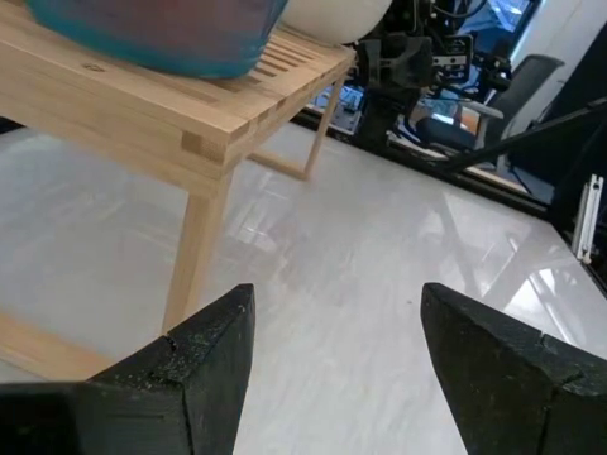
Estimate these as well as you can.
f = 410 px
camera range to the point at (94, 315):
0.266 metres
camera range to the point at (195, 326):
0.079 metres
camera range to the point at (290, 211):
0.476 metres
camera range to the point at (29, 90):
0.158 metres
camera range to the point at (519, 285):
0.510 metres
